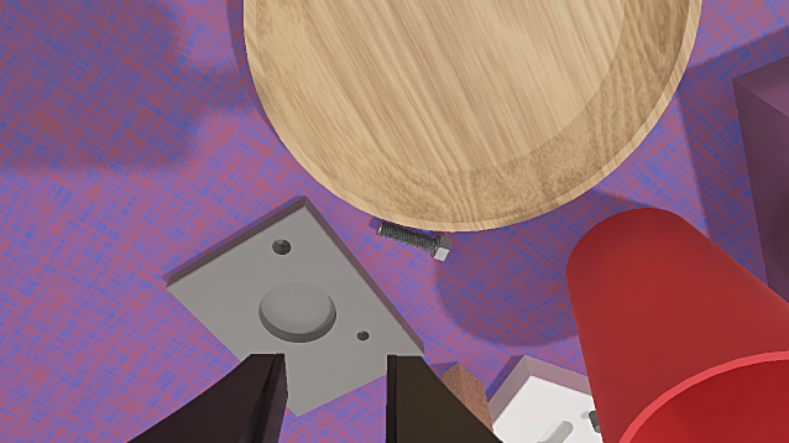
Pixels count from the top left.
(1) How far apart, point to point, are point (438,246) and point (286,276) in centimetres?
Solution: 6
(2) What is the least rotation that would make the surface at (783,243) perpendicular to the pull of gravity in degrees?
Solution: 90
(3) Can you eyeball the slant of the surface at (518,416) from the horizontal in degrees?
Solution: 0
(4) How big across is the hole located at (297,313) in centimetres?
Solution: 3
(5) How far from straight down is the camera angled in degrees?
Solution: 31
